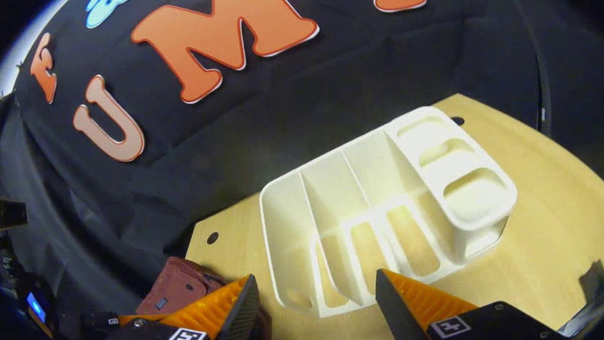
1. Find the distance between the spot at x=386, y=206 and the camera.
approx. 446 mm
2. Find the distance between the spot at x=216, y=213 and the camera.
approx. 794 mm
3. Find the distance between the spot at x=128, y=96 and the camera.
approx. 444 mm
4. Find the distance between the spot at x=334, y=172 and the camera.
approx. 399 mm
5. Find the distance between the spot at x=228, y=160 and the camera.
approx. 643 mm
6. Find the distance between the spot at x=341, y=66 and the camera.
approx. 491 mm
